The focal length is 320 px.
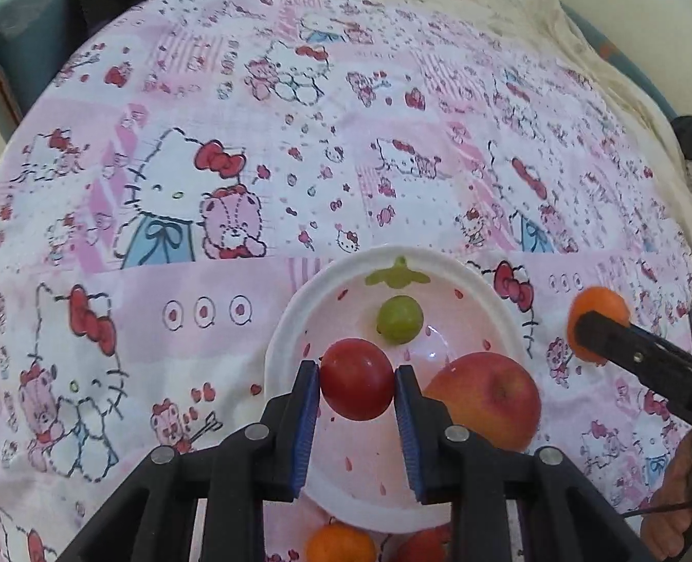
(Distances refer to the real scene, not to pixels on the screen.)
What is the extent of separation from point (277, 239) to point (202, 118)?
0.146m

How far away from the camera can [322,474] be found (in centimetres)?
16.6

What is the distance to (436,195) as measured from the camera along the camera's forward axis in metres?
0.266

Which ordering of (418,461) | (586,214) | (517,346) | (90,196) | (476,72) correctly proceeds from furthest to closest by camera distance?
(476,72) > (586,214) > (517,346) > (90,196) > (418,461)

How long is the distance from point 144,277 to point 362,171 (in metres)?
0.186

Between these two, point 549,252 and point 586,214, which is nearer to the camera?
point 549,252

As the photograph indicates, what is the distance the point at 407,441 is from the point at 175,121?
289 millimetres

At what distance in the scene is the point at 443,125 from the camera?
0.308 meters

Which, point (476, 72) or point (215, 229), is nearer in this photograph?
point (215, 229)

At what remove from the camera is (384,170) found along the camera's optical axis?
262 millimetres

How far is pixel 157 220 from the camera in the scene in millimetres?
182

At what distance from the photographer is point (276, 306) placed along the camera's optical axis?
0.195 m

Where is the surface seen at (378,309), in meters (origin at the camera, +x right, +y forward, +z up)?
(0.023, 0.225, -0.020)

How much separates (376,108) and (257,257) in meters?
0.210

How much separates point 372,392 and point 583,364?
269 millimetres

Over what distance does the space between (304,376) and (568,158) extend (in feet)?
1.567

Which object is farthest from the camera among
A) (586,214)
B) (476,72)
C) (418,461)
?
(476,72)

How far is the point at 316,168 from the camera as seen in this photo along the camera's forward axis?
0.244 meters

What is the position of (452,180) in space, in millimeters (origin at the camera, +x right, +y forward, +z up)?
(100, 279, 96)

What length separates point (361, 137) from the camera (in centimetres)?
27.2

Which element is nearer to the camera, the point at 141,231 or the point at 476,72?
the point at 141,231

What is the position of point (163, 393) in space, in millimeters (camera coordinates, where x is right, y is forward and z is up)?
(-115, 165, -69)

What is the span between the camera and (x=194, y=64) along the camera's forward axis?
0.247 m
